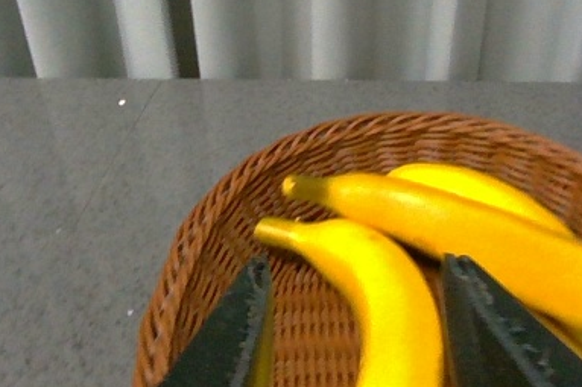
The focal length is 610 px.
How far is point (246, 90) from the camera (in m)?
0.581
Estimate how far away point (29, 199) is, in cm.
43.7
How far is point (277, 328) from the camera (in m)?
0.318
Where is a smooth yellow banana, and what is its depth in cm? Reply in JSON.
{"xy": [462, 181], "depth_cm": 35.5}
